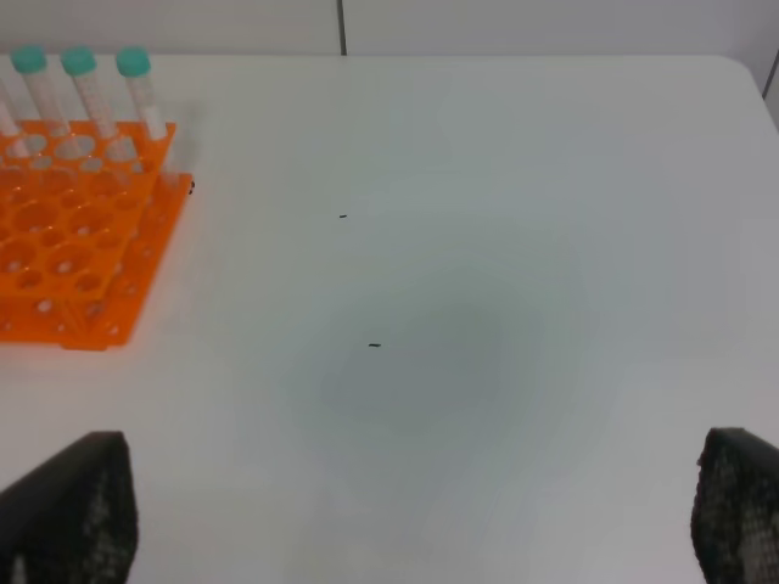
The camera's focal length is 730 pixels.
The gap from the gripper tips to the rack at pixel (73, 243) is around 398 millimetres.
